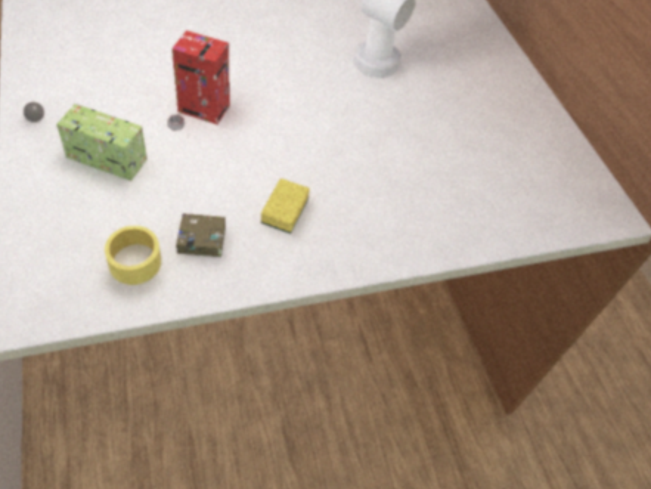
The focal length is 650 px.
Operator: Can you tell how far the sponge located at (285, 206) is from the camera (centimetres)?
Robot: 118 centimeters.
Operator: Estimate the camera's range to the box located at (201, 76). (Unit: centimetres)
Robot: 123 centimeters.
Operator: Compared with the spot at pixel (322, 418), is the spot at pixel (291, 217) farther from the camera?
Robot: No.
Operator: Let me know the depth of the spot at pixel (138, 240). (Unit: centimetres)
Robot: 113 centimeters.
